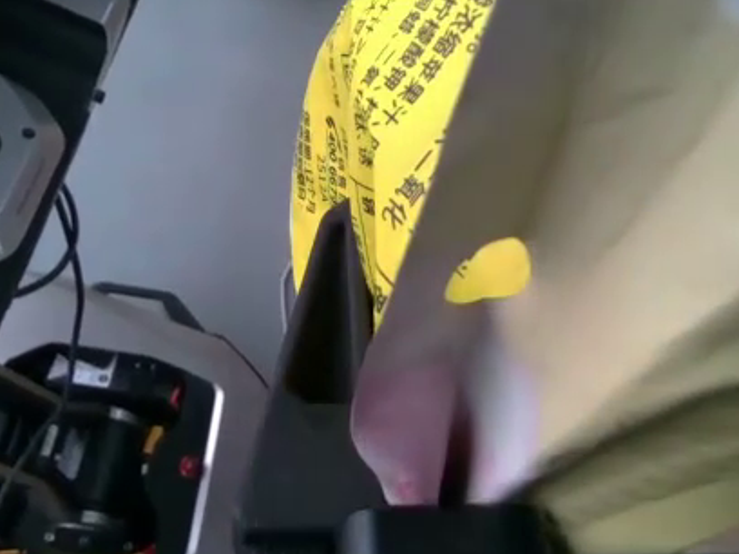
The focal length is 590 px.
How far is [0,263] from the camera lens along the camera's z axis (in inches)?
12.76

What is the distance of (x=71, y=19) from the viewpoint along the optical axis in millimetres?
392

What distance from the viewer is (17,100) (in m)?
0.357

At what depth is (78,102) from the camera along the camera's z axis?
1.290 ft

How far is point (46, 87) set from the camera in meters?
0.386

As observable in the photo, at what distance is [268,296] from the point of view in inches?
50.25

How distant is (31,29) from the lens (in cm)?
38.3

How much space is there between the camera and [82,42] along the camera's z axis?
0.396 m
